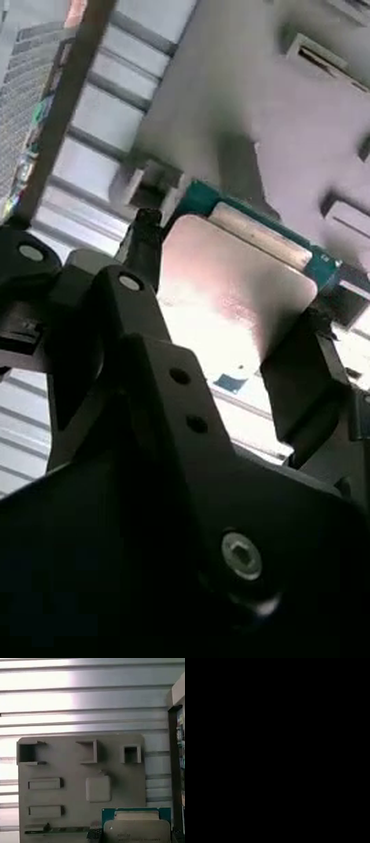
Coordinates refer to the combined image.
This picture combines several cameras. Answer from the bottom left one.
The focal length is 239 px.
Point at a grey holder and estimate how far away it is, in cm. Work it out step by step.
Position in the image: (64, 797)
Opposite edges: (18, 797), (146, 794)
Apparent span = √((146 - 18)² + (797 - 794)²) = 128 px
Actual span ≈ 21.9 cm
Depth = focal length × actual span / apparent span = 239 × 21.9 / 128 = 40.9 cm
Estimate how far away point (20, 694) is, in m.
0.421
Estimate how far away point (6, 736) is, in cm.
41.9
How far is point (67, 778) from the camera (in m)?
0.409
